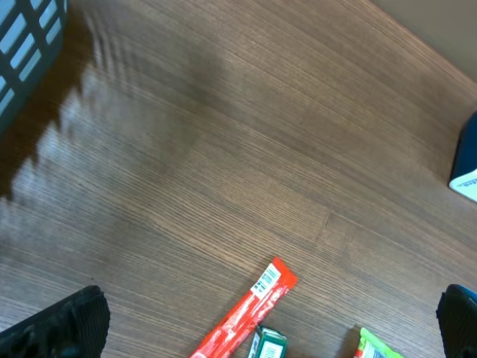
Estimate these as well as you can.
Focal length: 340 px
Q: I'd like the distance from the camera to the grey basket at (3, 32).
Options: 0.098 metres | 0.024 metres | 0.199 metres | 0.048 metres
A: 0.199 metres
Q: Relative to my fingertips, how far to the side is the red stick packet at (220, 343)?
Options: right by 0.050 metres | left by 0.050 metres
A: left by 0.050 metres
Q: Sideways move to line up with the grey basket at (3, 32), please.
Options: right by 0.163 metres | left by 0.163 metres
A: left by 0.163 metres
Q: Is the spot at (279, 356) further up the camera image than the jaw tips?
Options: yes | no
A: no
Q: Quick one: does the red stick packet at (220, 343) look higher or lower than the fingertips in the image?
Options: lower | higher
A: lower
